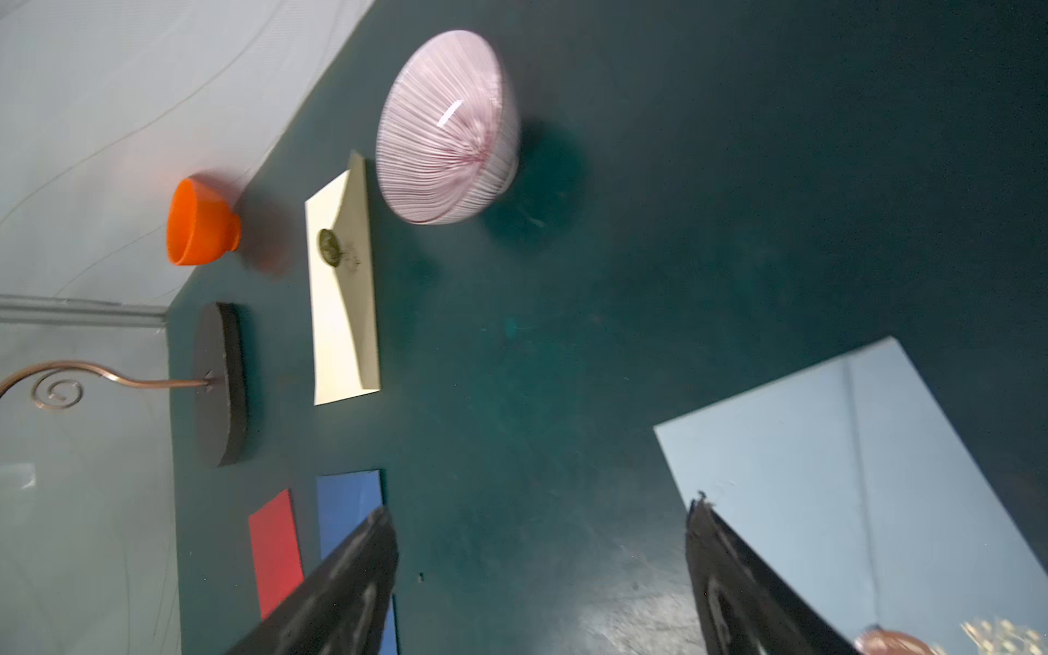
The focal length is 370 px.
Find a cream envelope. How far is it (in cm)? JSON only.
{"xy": [343, 294], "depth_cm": 31.5}
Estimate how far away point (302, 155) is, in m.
0.458
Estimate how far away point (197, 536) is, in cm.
55.1
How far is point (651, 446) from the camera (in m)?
0.202
